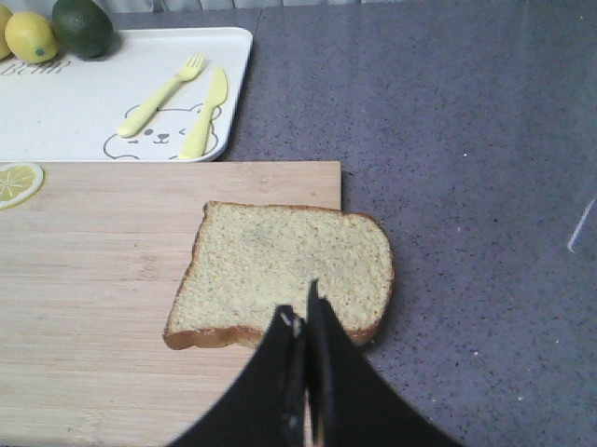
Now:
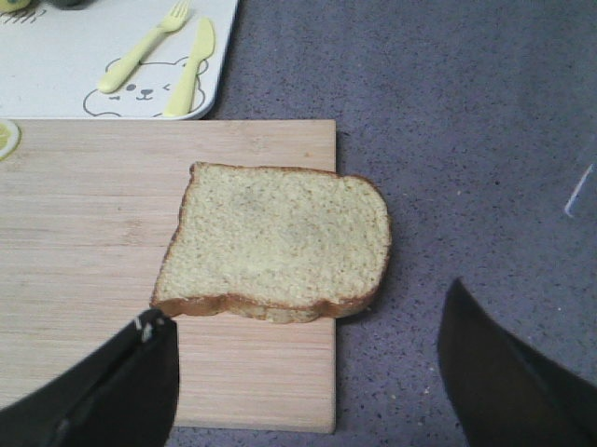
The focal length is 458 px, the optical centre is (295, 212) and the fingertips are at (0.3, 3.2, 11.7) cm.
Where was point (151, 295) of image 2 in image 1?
[165, 327]
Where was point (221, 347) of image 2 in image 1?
[230, 378]
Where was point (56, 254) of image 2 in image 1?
[74, 288]
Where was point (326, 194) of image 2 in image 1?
[331, 230]
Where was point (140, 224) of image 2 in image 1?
[155, 260]
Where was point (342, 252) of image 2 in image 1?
[347, 286]
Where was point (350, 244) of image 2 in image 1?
[354, 278]
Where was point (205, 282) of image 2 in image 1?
[216, 315]
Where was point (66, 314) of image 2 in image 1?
[82, 345]
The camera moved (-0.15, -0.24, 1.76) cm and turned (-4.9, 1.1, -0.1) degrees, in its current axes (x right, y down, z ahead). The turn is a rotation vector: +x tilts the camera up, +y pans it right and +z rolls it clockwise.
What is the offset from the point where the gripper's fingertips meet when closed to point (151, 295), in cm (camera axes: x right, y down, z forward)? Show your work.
In image 1: (165, 327)
Lens distortion: small
Without the rotation = (165, 327) rotated by (4.9, -1.1, 0.1) degrees = (158, 286)
Disparity in y = 286 - 295 = -9 px, too small to triangulate
Depth: about 29.3 cm
Right of the camera = (x - centre x) * depth / focal length = (151 - 295) * 29.3 / 458 = -9.2 cm
Down from the camera = (y - centre y) * depth / focal length = (295 - 212) * 29.3 / 458 = 5.3 cm
Offset = (right, down, depth) - fingertips = (-9.2, 5.3, 29.3) - (0.3, 3.2, 11.7) = (-9.5, 2.1, 17.6) cm
Between the fingers? no
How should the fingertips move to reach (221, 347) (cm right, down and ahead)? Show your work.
In image 1: (230, 378)
Lens distortion: small
Without the rotation = (230, 378) rotated by (4.9, -1.1, 0.1) degrees = (223, 335)
Disparity in y = 335 - 347 = -12 px
Pixels from centre = 335 - 212 = 123 px
Depth = (focal length * move down - pixels from centre * move ahead) / disparity = (458 * (-0.24) - 123 * 1.76) / (-12) = (-109.92 - 216.48) / (-12) = -326.4 / (-12) = 27.2 cm
Right of the camera = (x - centre x) * depth / focal length = (221 - 295) * 27.2 / 458 = -4.4 cm
Down from the camera = (y - centre y) * depth / focal length = (347 - 212) * 27.2 / 458 = 8.0 cm
Offset = (right, down, depth) - fingertips = (-4.4, 8.0, 27.2) - (0.3, 3.2, 11.7) = (-4.7, 4.8, 15.5) cm
Between the fingers? no
